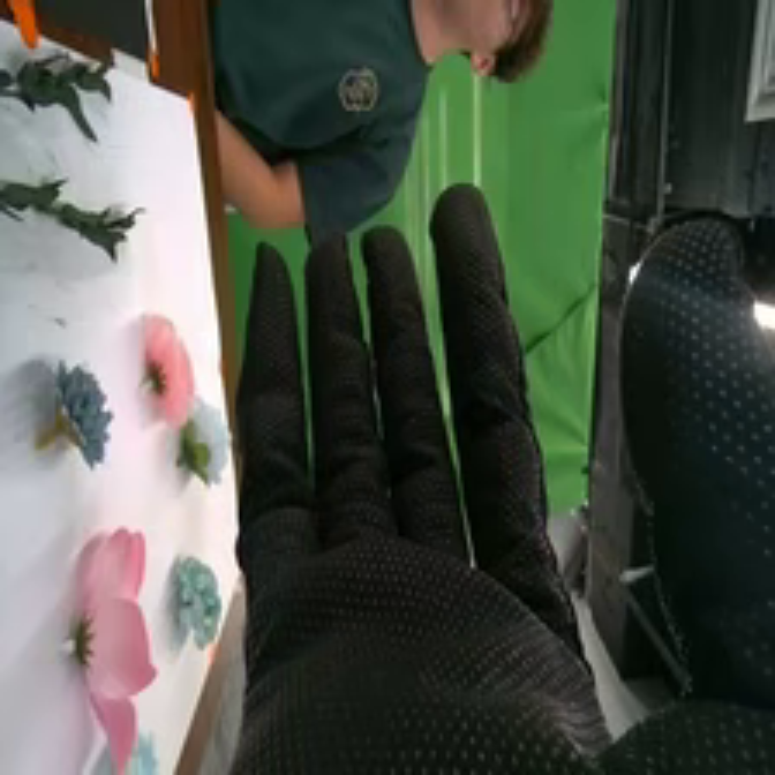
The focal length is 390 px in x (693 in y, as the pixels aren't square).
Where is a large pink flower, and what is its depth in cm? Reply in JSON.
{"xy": [115, 638], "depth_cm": 20.4}
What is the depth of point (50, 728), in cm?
19.4
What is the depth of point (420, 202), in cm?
128.3
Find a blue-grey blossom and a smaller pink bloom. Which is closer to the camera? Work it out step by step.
Blue-grey blossom: pixel (81, 413), depth ≈ 19.3 cm
Smaller pink bloom: pixel (171, 368), depth ≈ 28.0 cm
Depths: 19.3 < 28.0
Closer to the camera: blue-grey blossom
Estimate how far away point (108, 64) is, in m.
0.256
